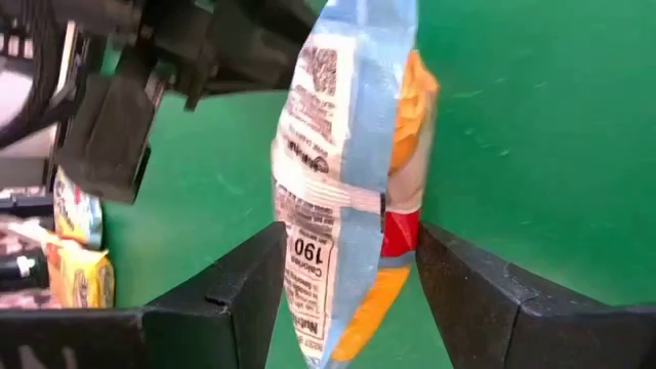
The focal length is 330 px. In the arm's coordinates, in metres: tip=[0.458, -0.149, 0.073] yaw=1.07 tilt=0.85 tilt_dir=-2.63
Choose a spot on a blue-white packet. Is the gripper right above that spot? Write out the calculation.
Blue-white packet: at (328, 175)
Where the gripper would land: (357, 241)
Gap right in the picture ≈ 0.002 m
Gap up in the picture ≈ 0.021 m
Picture right, in the arm's axes = (cos(yaw), sin(yaw)) = (cos(1.07), sin(1.07)) = (0.480, 0.877)
Picture up, in the arm's axes = (-sin(yaw), cos(yaw)) = (-0.877, 0.480)
Move = gap right × picture right + gap up × picture up = 0.002 × (0.480, 0.877) + 0.021 × (-0.877, 0.480) = (-0.017, 0.012) m
Target = tip + move = (0.458, -0.149) + (-0.017, 0.012) = (0.441, -0.137) m
Distance to move = √((-0.017)² + 0.012²) = 0.021 m
Lined up (within 0.02 m)? 0.021 ≥ 0.02, so no
